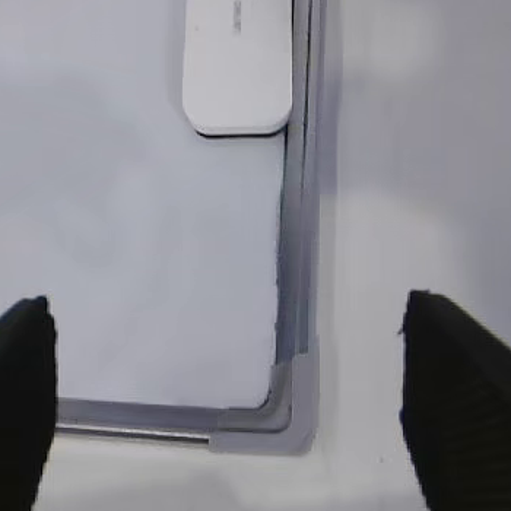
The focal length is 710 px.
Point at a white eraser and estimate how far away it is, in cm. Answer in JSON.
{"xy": [237, 35], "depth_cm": 40.2}
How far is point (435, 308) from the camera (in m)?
0.110
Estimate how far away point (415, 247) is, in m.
0.385
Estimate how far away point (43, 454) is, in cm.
11.3
